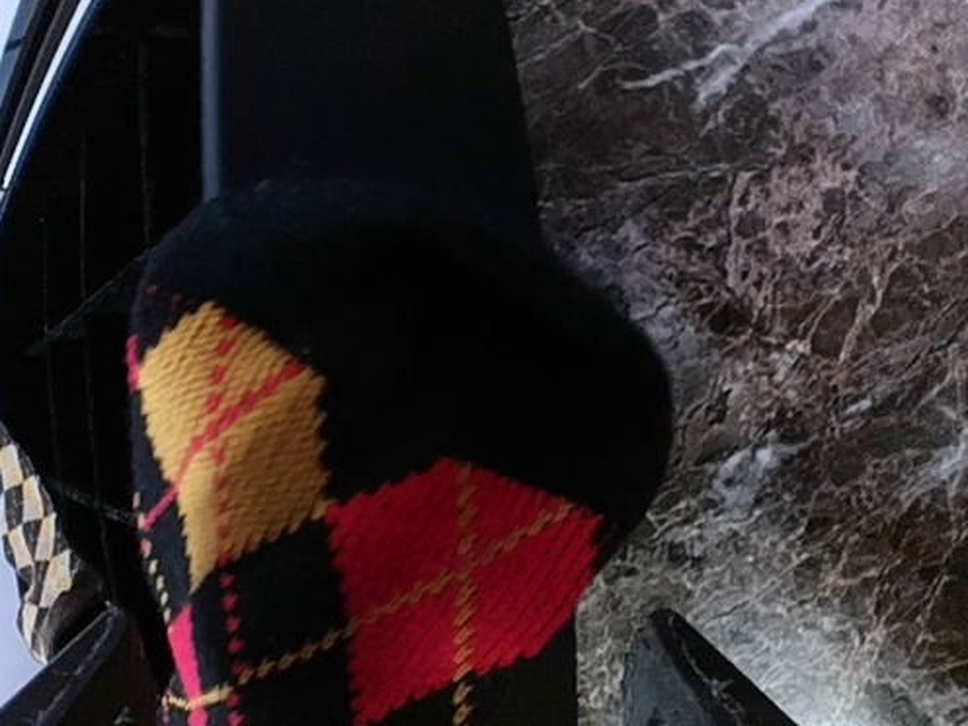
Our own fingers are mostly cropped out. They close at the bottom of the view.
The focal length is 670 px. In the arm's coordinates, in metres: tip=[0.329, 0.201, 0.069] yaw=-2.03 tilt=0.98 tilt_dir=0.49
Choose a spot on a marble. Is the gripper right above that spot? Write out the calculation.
Marble: at (777, 88)
Where the gripper would land: (389, 703)
Offset right in the picture ≈ 0.046 m
Offset up in the picture ≈ 0.100 m
Picture right, in the arm's axes = (cos(yaw), sin(yaw)) = (cos(-2.03), sin(-2.03)) = (-0.443, -0.896)
Picture up, in the arm's axes = (-sin(yaw), cos(yaw)) = (0.896, -0.443)
Move = offset right × picture right + offset up × picture up = 0.046 × (-0.443, -0.896) + 0.100 × (0.896, -0.443) = (0.069, -0.086) m
New position = tip + move = (0.329, 0.201) + (0.069, -0.086) = (0.398, 0.115) m
Distance to move = √(0.069² + (-0.086)²) = 0.110 m
Lined up (within 0.02 m)? 0.110 ≥ 0.02, so no
